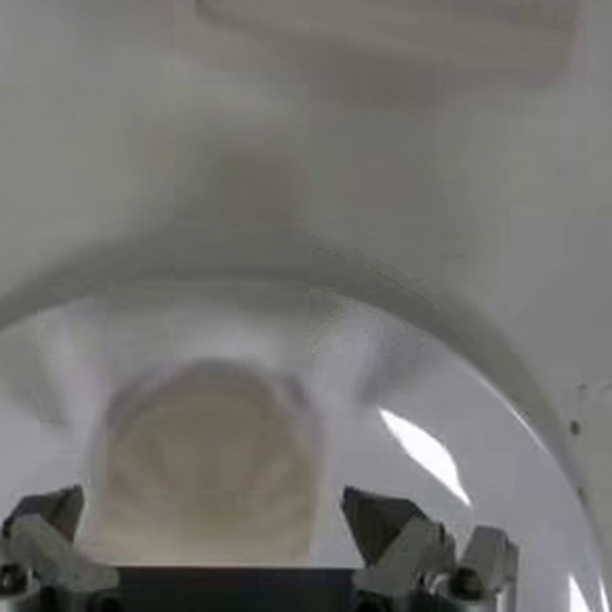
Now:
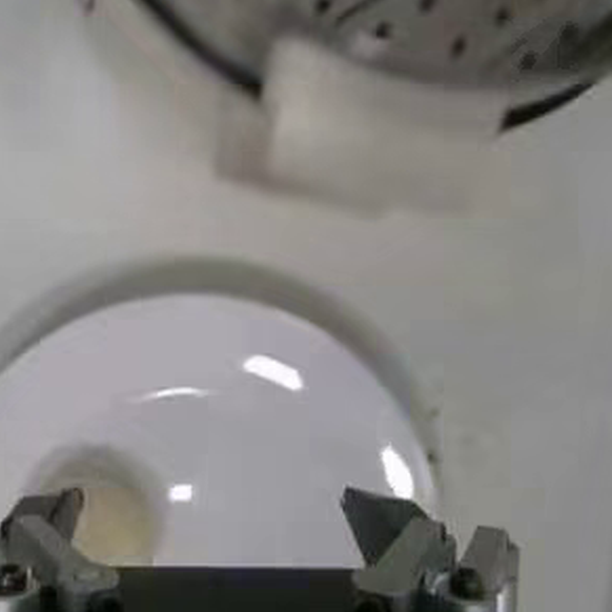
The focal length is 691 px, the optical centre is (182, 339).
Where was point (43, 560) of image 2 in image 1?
on the gripper
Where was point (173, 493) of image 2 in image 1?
hidden
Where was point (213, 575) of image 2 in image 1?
on the gripper
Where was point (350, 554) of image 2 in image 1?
out of view
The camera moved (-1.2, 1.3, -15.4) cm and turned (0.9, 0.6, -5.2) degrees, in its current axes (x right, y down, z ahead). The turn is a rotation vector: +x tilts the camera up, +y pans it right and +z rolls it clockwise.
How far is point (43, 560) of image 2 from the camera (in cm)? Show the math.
Match in image 1: it moves with the camera, so can't triangulate
Depth: about 16.3 cm
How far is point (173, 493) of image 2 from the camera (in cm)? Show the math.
Match in image 1: hidden, so can't triangulate
Depth: about 40.6 cm
